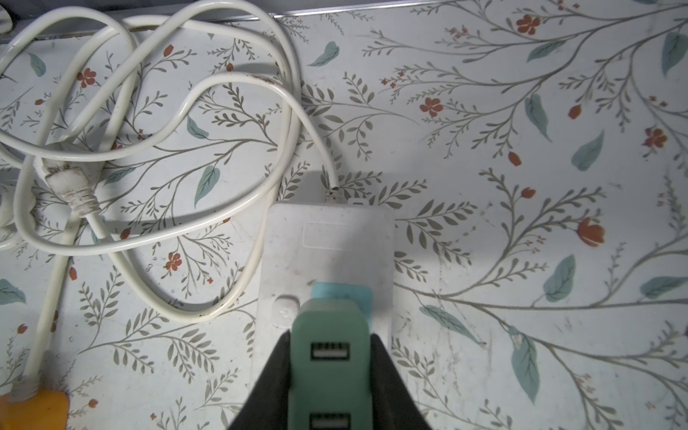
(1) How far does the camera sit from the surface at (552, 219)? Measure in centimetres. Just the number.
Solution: 15.8
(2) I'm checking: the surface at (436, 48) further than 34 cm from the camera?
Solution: No.
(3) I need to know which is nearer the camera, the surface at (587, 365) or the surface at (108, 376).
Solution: surface at (587, 365)
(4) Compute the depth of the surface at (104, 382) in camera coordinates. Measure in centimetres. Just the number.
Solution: 17.4
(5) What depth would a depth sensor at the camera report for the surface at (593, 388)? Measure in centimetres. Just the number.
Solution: 14.1
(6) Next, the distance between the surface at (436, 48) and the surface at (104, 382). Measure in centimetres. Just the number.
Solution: 33.7
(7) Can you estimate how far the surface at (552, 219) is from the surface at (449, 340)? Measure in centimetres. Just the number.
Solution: 10.0
